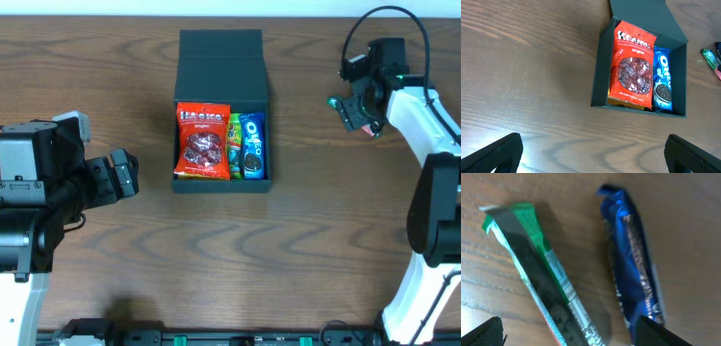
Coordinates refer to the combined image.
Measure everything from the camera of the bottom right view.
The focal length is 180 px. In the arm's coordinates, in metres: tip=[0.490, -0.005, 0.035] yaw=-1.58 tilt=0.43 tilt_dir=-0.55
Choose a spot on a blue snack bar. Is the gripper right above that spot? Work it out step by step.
Blue snack bar: pixel (630, 270)
Spot straight below the gripper: (560, 320)
Gap right in the picture ≈ 0.050 m
Gap up in the picture ≈ 0.028 m
Picture right, in the arm's axes = (cos(yaw), sin(yaw)) = (cos(-1.58), sin(-1.58)) = (-0.009, -1.000)
Picture up, in the arm's axes = (-sin(yaw), cos(yaw)) = (1.000, -0.009)
Move = gap right × picture right + gap up × picture up = 0.050 × (-0.009, -1.000) + 0.028 × (1.000, -0.009) = (0.028, -0.050) m
Target = tip + move = (0.490, -0.005) + (0.028, -0.050) = (0.518, -0.055) m
Distance to move = √(0.028² + (-0.050)²) = 0.057 m
Lined up (within 0.02 m)? 0.057 ≥ 0.02, so no
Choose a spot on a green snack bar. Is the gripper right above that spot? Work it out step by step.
Green snack bar: pixel (542, 281)
Spot straight below the gripper: (560, 320)
Gap right in the picture ≈ -0.009 m
Gap up in the picture ≈ 0.024 m
Picture right, in the arm's axes = (cos(yaw), sin(yaw)) = (cos(-1.58), sin(-1.58)) = (-0.009, -1.000)
Picture up, in the arm's axes = (-sin(yaw), cos(yaw)) = (1.000, -0.009)
Move = gap right × picture right + gap up × picture up = -0.009 × (-0.009, -1.000) + 0.024 × (1.000, -0.009) = (0.024, 0.009) m
Target = tip + move = (0.490, -0.005) + (0.024, 0.009) = (0.514, 0.004) m
Distance to move = √(0.024² + 0.009²) = 0.026 m
Lined up (within 0.02 m)? 0.026 ≥ 0.02, so no
